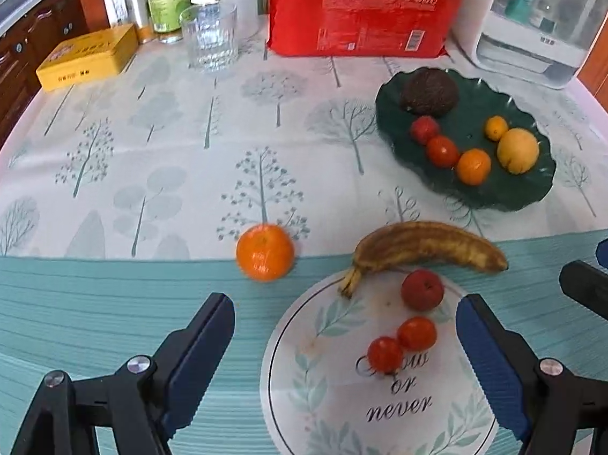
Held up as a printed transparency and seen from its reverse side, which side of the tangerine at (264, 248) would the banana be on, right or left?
left
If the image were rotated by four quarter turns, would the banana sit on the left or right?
right
